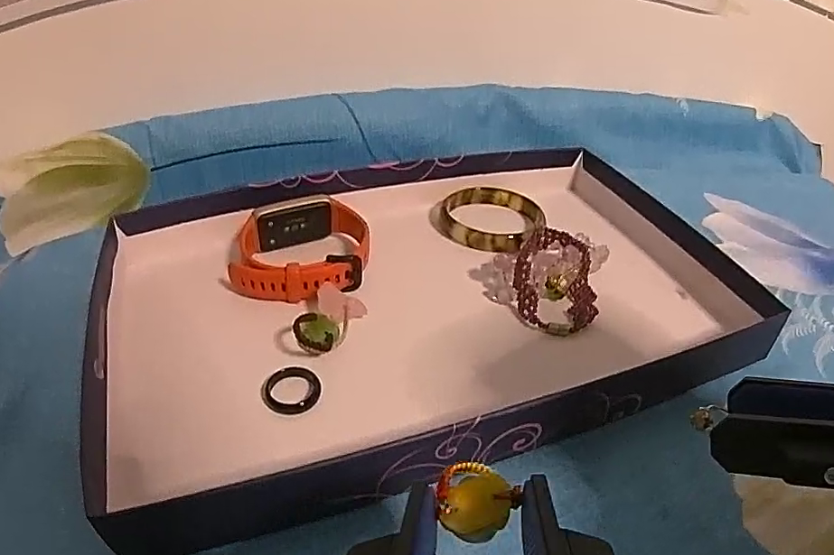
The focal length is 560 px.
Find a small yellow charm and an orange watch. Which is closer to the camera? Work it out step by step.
Small yellow charm: at (477, 498), depth ≈ 12.4 cm
Orange watch: at (286, 226), depth ≈ 27.2 cm
Comparison: 12.4 < 27.2
Answer: small yellow charm
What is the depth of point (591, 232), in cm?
32.9
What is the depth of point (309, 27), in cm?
31.8
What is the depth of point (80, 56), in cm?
25.5
